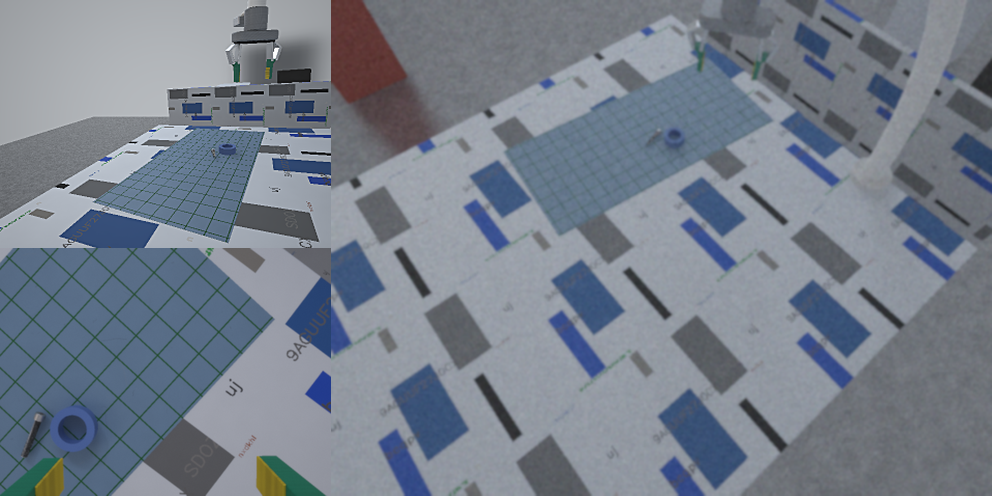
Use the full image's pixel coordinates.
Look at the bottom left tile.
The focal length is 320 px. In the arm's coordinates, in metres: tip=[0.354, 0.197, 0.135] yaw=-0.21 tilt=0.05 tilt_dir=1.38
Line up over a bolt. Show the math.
Bolt: pixel (33, 433)
Spot straight below the gripper: (158, 413)
Error right in the image: about -0.142 m
Error up in the image: about -0.018 m
Image right, in the arm's axes = (cos(yaw), sin(yaw)) = (cos(-0.21), sin(-0.21)) = (0.978, -0.208)
Image up, in the arm's axes = (-sin(yaw), cos(yaw)) = (0.208, 0.978)
Move = error right * image right + error up * image up = -0.142 * (0.978, -0.208) + (-0.018) * (0.208, 0.978) = (-0.143, 0.012) m
New position = tip + move = (0.354, 0.197) + (-0.143, 0.012) = (0.211, 0.209) m
Distance to move = sqrt((-0.143)^2 + 0.012^2) = 0.144 m
Lined up already (within 0.02 m)? 0.144 >= 0.02, so no
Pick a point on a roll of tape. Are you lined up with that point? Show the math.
Roll of tape: pixel (60, 434)
Spot straight below the gripper: (158, 413)
Error right in the image: about -0.110 m
Error up in the image: about -0.019 m
Image right, in the arm's axes = (cos(yaw), sin(yaw)) = (cos(-0.21), sin(-0.21)) = (0.978, -0.208)
Image up, in the arm's axes = (-sin(yaw), cos(yaw)) = (0.208, 0.978)
Move = error right * image right + error up * image up = -0.110 * (0.978, -0.208) + (-0.019) * (0.208, 0.978) = (-0.112, 0.004) m
New position = tip + move = (0.354, 0.197) + (-0.112, 0.004) = (0.242, 0.201) m
Distance to move = sqrt((-0.112)^2 + 0.004^2) = 0.112 m
Lined up (within 0.02 m)? 0.112 >= 0.02, so no
